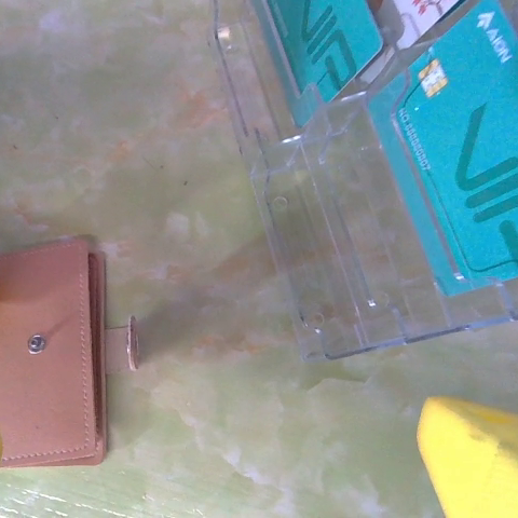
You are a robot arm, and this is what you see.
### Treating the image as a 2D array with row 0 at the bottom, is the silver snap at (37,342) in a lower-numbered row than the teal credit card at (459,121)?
Yes

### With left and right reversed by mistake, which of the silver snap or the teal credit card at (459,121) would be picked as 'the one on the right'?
The silver snap

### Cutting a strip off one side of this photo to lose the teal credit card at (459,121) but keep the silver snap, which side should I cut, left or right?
Right

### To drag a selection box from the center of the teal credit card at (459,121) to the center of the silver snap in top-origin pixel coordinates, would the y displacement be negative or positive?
Positive

